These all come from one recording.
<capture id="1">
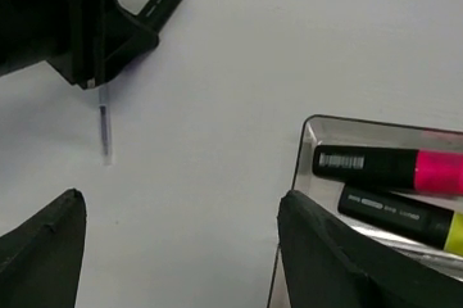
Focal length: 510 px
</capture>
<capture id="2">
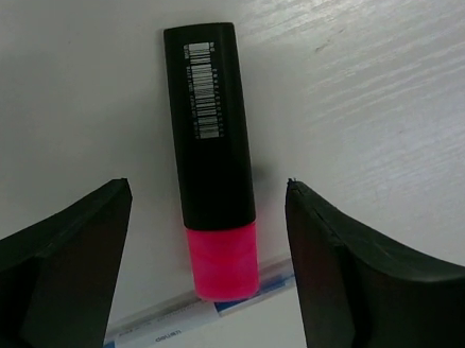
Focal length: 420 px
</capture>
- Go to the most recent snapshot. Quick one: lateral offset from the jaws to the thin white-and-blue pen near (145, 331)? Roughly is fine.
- 1 in to the left, more or less.
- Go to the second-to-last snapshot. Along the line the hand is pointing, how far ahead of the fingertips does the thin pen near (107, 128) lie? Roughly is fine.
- Roughly 9 in ahead of the tips.
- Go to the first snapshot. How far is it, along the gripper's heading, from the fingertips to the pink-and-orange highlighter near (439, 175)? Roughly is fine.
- Something like 4 in.
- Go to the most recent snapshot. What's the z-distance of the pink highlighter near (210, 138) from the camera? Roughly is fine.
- It's roughly 6 in from the lens.
